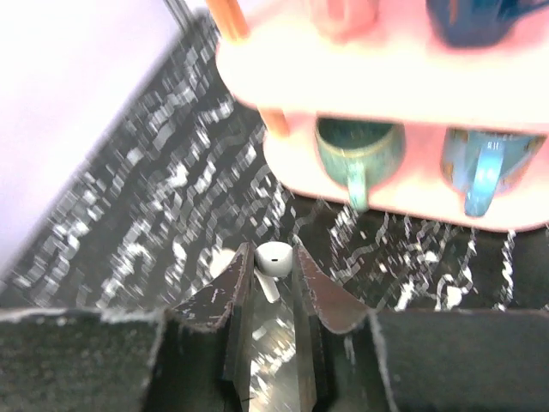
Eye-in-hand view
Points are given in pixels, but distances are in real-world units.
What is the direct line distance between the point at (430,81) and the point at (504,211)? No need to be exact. 19 centimetres or so.
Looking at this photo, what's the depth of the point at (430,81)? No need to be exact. Around 27 centimetres.
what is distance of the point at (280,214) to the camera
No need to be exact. It's roughly 48 centimetres from the lens.
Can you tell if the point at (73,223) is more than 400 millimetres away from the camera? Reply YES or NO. YES
